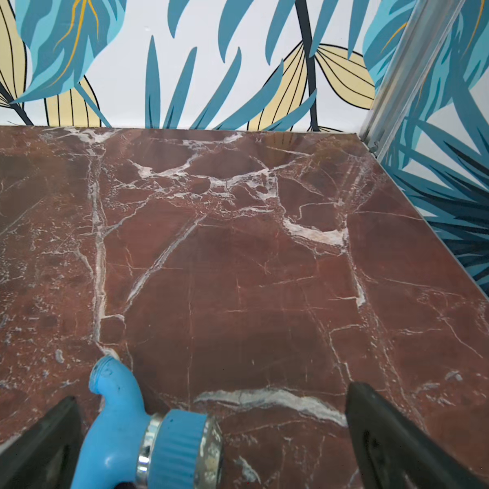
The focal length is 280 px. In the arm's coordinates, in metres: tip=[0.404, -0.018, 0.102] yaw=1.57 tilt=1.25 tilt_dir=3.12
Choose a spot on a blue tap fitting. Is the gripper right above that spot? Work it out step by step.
Blue tap fitting: pixel (160, 452)
Going straight down, the gripper lands at: (209, 434)
Offset right in the image ~ -0.023 m
Offset up in the image ~ -0.007 m
Image right, in the arm's axes = (cos(yaw), sin(yaw)) = (cos(1.57), sin(1.57)) = (0.001, 1.000)
Image up, in the arm's axes = (-sin(yaw), cos(yaw)) = (-1.000, 0.001)
Move = offset right * image right + offset up * image up = -0.023 * (0.001, 1.000) + (-0.007) * (-1.000, 0.001) = (0.007, -0.023) m
Target = tip + move = (0.404, -0.018) + (0.007, -0.023) = (0.411, -0.041) m
Length of the move = sqrt(0.007**2 + (-0.023)**2) = 0.024 m
Lined up (within 0.02 m)? 0.024 >= 0.02, so no
